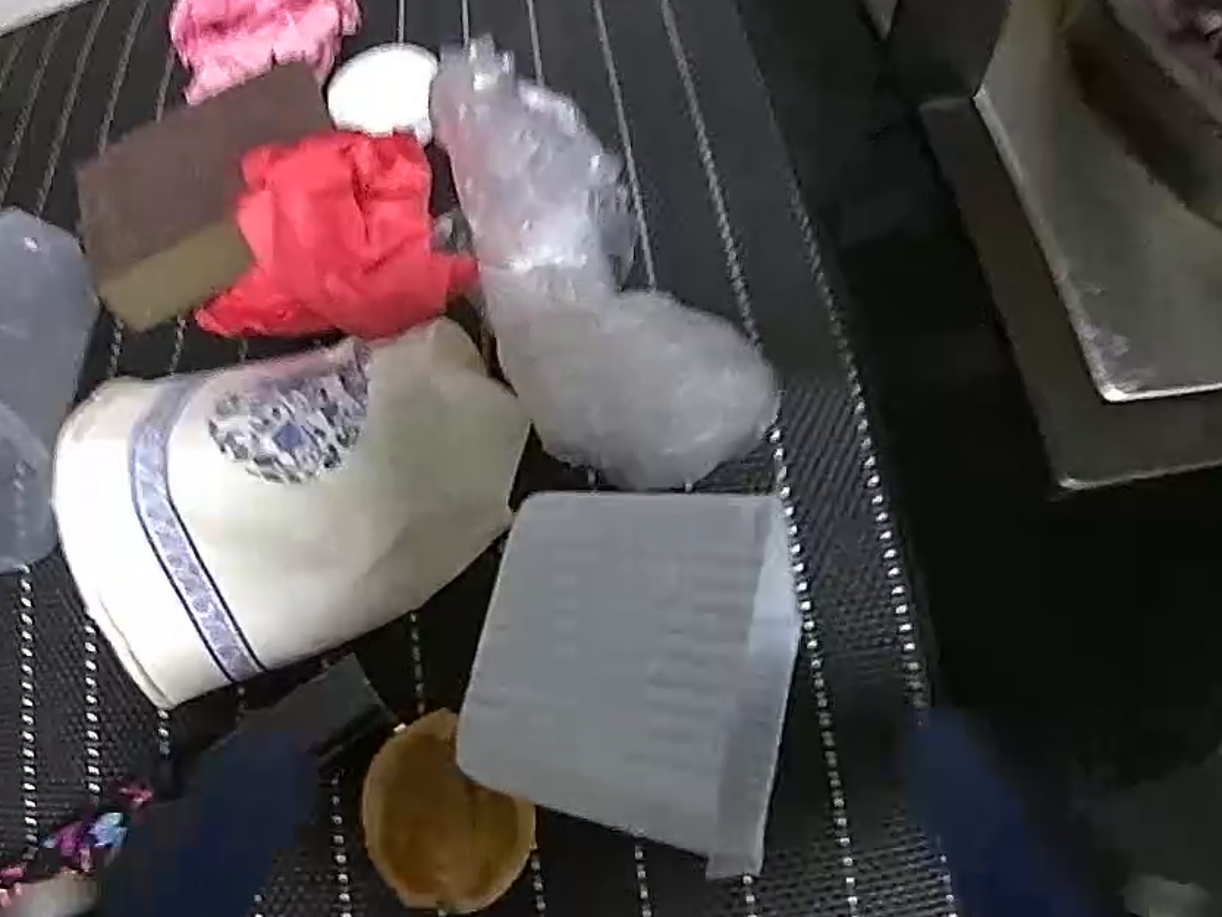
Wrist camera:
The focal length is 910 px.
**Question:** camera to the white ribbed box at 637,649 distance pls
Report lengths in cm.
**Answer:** 10.9 centimeters

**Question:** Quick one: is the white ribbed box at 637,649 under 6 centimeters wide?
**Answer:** yes

